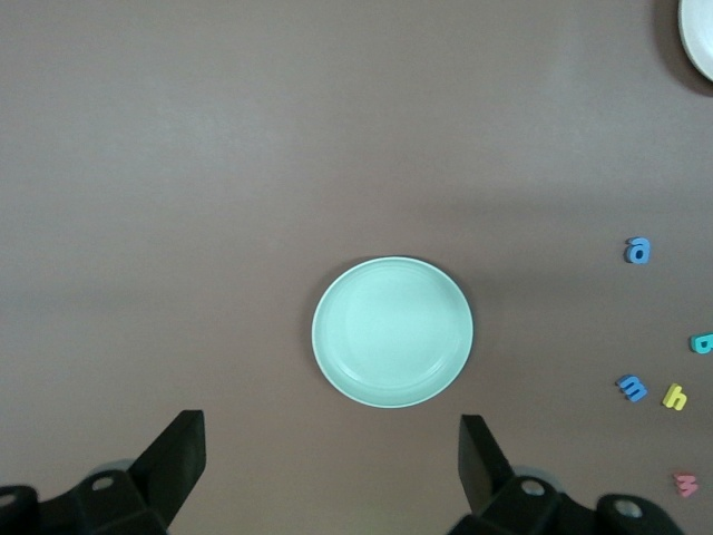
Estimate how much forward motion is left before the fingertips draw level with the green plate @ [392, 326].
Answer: Approximately 39.0 centimeters.
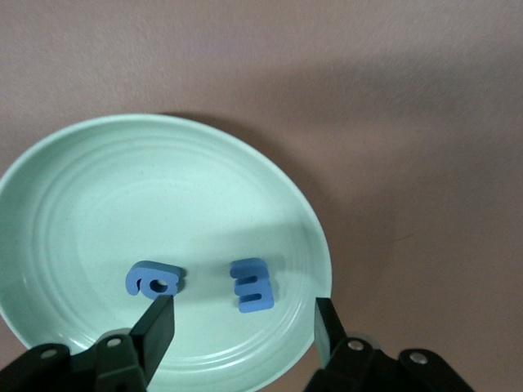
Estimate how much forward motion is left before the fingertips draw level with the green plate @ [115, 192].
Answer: Approximately 2.9 centimeters.
